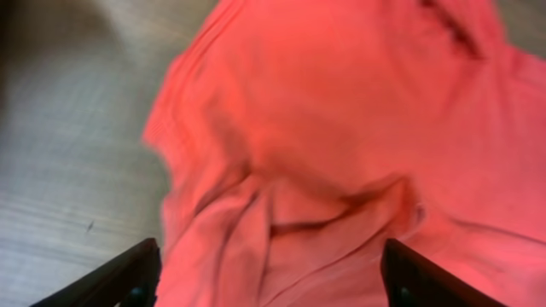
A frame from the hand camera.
<question>lateral offset of the red cloth at pixel (345, 131) from the gripper fingers?</question>
<answer>0.058 m right</answer>
<question>How much more forward travel do the fingers need to be level with the red cloth at pixel (345, 131)?</question>
<answer>0.136 m</answer>
